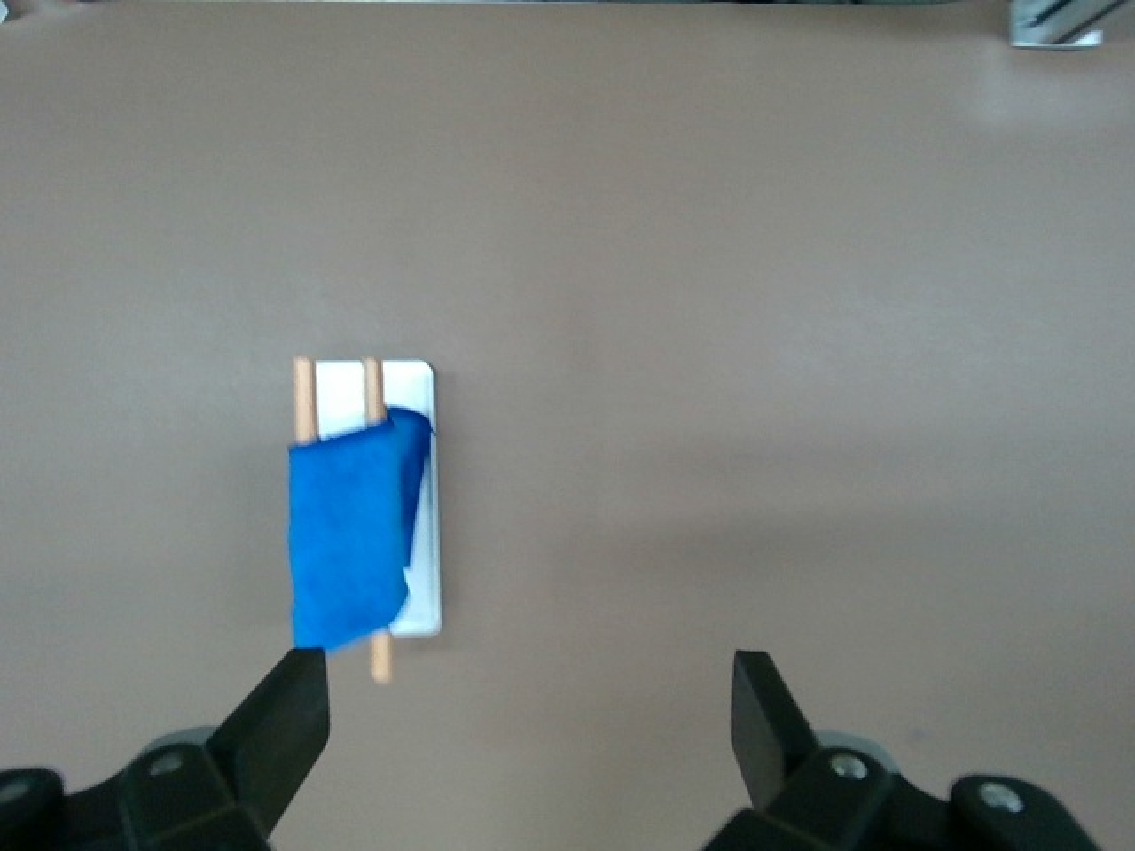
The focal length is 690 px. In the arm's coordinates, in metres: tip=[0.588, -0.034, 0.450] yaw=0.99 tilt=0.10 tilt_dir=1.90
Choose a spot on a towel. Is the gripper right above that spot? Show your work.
Towel: pixel (352, 483)
Where the gripper would land: (531, 499)
Gap right in the image ≈ -0.126 m
Gap up in the image ≈ 0.028 m
Image right, in the arm's axes = (cos(yaw), sin(yaw)) = (cos(0.99), sin(0.99)) = (0.549, 0.836)
Image up, in the arm's axes = (-sin(yaw), cos(yaw)) = (-0.836, 0.549)
Move = gap right × image right + gap up × image up = -0.126 × (0.549, 0.836) + 0.028 × (-0.836, 0.549) = (-0.093, -0.090) m
New position = tip + move = (0.588, -0.034) + (-0.093, -0.090) = (0.495, -0.124) m
Length of the move = √((-0.093)² + (-0.090)²) = 0.129 m
Lined up (within 0.02 m)? 0.129 ≥ 0.02, so no
